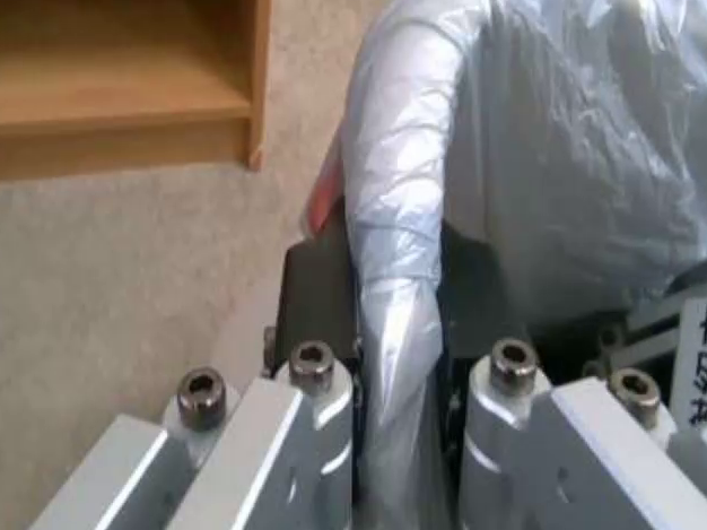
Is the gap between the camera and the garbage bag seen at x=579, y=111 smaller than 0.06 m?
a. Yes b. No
b.
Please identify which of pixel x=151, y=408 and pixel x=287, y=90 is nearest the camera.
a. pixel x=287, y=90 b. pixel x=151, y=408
b.
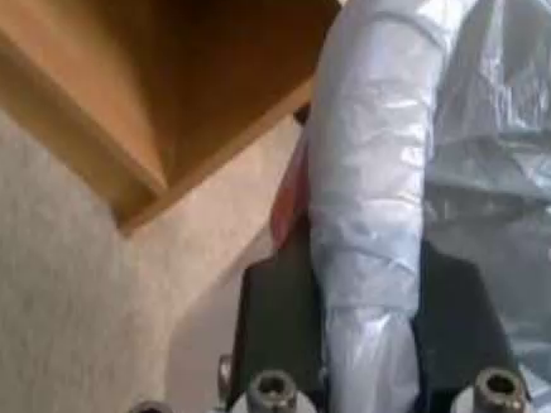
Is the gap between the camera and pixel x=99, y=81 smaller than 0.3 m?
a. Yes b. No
b.
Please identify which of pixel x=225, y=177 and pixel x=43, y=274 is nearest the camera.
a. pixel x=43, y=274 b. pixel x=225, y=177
a.
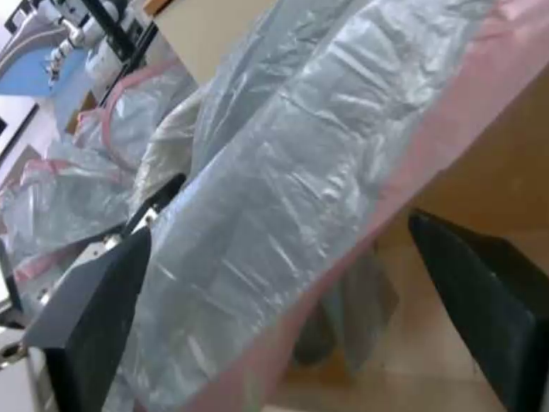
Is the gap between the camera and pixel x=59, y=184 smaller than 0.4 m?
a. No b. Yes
a.
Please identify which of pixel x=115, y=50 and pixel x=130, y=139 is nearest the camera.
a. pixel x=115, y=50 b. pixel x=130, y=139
b.
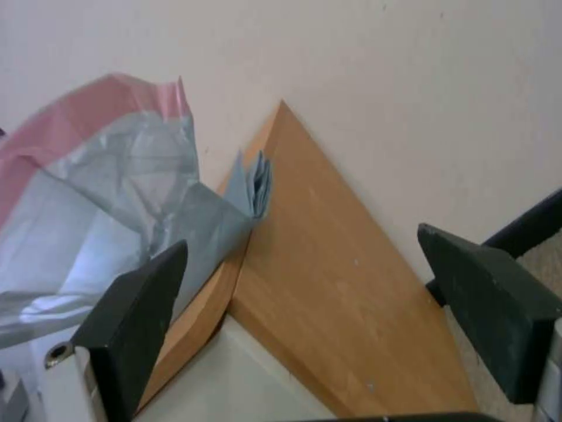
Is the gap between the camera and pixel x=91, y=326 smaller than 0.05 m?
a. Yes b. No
b.
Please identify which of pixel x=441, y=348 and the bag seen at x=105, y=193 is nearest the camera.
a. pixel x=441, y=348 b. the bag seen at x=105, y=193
b.
